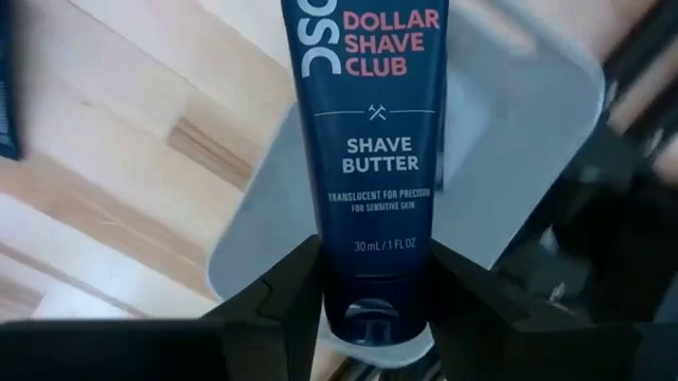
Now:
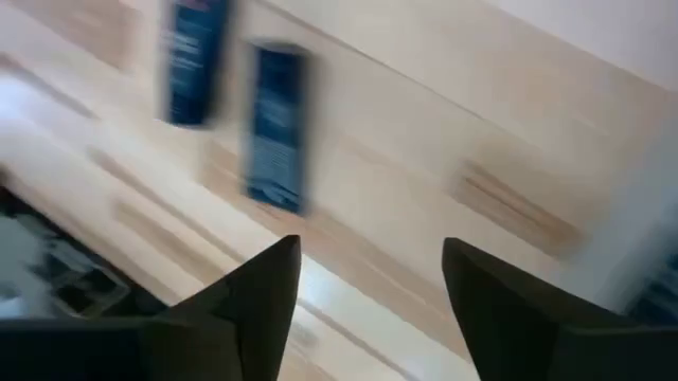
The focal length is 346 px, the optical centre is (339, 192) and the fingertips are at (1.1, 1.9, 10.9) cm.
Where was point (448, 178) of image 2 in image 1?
[168, 132]
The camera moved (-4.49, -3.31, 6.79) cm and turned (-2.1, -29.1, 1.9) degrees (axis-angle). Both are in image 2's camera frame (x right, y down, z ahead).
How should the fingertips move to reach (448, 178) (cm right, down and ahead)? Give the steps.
Match in image 1: (168, 132)
Lens distortion: small
With the camera's turn undone = (168, 132) rotated by (2.1, 29.1, -1.9) degrees = (354, 128)
Shift in x = 354 - 448 = -94 px
Pixels from centre = 354 - 339 = 15 px
Depth = (focal length × move right - pixels from centre × move ahead) / shift = (346 × (-4.49) - 15 × 6.79) / (-94) = (-1553.54 - 101.85) / (-94) = -1655.39 / (-94) = 17.6 cm
Right of the camera = (x - centre x) × depth / focal length = (448 - 339) × 17.6 / 346 = 5.5 cm
Down from the camera = (y - centre y) × depth / focal length = (178 - 192) × 17.6 / 346 = -0.7 cm
Offset = (right, down, depth) - fingertips = (5.5, -0.7, 17.6) - (1.1, 1.9, 10.9) = (4.4, -2.6, 6.7) cm
Between the fingers? no
